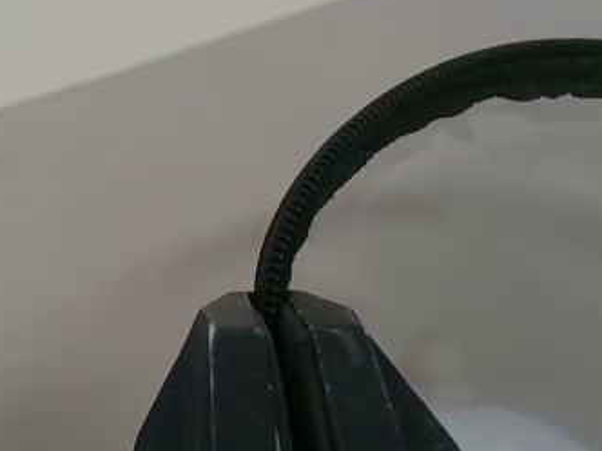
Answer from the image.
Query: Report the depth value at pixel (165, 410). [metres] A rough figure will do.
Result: 0.07 m
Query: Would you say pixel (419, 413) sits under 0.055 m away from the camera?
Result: nope
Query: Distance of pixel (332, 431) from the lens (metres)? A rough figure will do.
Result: 0.07 m
